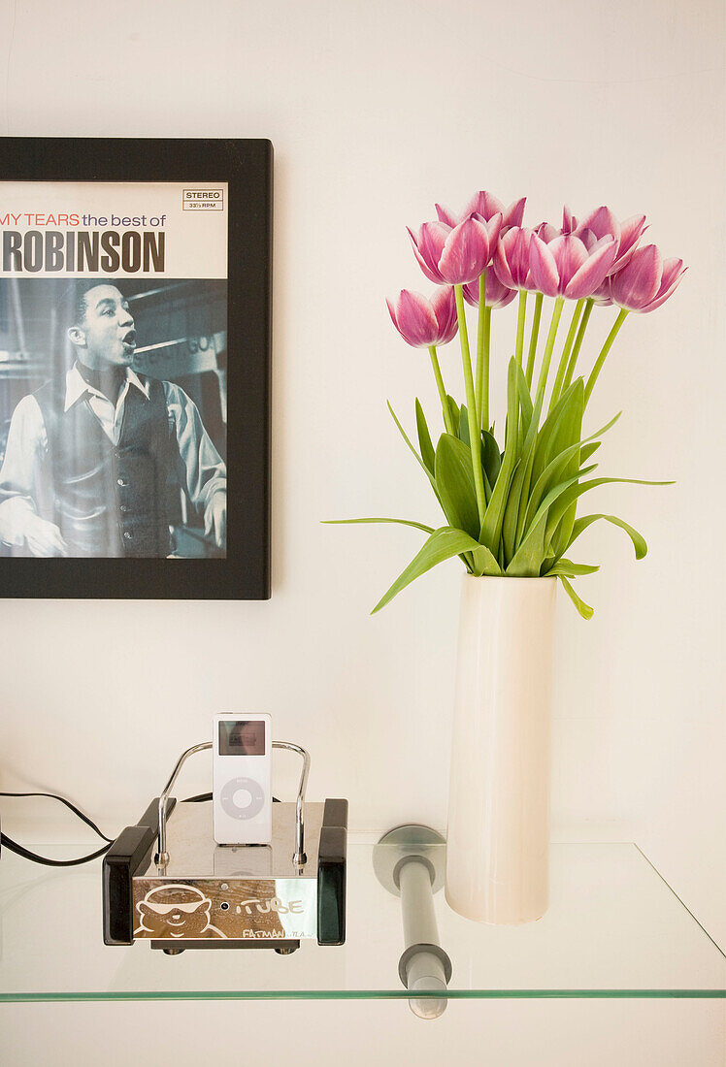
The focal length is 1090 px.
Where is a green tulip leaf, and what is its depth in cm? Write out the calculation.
Pixel: (505, 470)
Opposite edges: (492, 554), (515, 360)
Apparent span = √((515 − 492)² + (554 − 360)²) = 195 px
Actual span ≈ 14.3 cm
Distance = focal length × actual span / apparent span = 1090 × 14.3 / 195 = 79.9 cm
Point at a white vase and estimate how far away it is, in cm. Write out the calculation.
Pixel: (503, 754)
Opposite edges: (497, 923), (506, 580)
Apparent span = √((506 − 497)² + (923 − 580)²) = 343 px
Actual span ≈ 25.3 cm
Distance = focal length × actual span / apparent span = 1090 × 25.3 / 343 = 80.4 cm
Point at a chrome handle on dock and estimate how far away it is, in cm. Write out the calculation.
Pixel: (299, 802)
Opposite edges: (159, 809), (305, 796)
Apparent span = √((305 − 159)² + (809 − 796)²) = 147 px
Actual span ≈ 10.6 cm
Distance = focal length × actual span / apparent span = 1090 × 10.6 / 147 = 78.6 cm
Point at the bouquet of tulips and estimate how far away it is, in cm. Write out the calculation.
Pixel: (538, 431)
Opposite edges: (493, 575), (522, 201)
Apparent span = √((522 − 493)² + (575 − 201)²) = 375 px
Actual span ≈ 27.7 cm
Distance = focal length × actual span / apparent span = 1090 × 27.7 / 375 = 80.5 cm
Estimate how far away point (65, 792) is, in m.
0.976
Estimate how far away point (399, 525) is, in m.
0.974
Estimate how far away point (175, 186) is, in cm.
94.0
